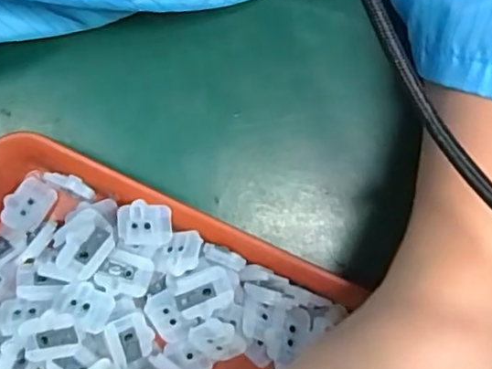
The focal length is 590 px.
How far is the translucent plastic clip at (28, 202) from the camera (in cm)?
24.1
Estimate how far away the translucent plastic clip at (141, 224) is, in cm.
23.2
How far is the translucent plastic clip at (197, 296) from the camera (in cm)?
22.9
